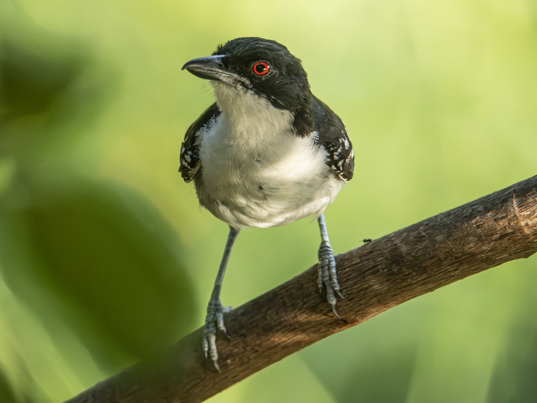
camera-nearest of the spot at column 168, row 257 and the bird located at column 263, row 156 = the spot at column 168, row 257
far object the spot at column 40, row 97 vs the spot at column 237, row 103 = the spot at column 237, row 103
the spot at column 87, row 292 depth estimate = 14.7 centimetres
